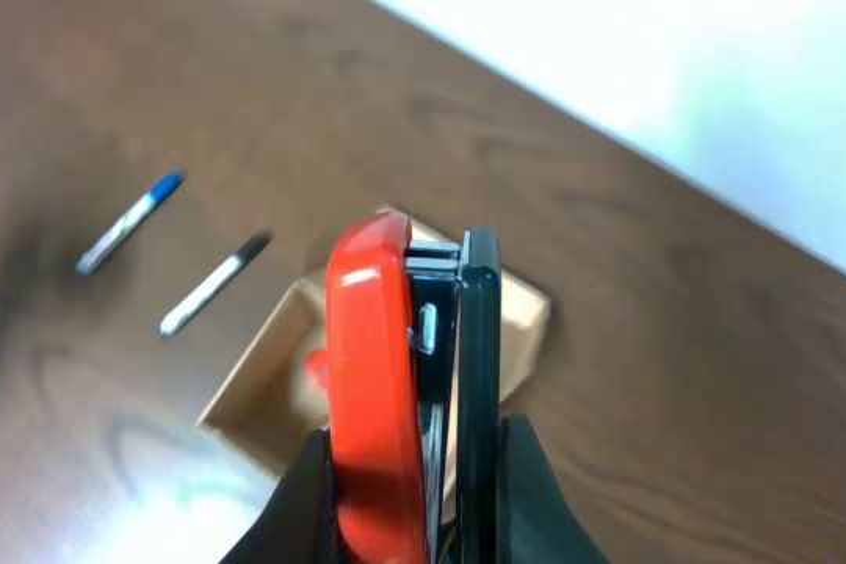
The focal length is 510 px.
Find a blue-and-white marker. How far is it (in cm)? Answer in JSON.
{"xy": [122, 227], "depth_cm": 54.4}
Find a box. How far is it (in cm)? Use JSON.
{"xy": [265, 412], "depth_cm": 48.6}
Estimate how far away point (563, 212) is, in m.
0.56
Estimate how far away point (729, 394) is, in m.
0.49
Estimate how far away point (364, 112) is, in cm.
59.3
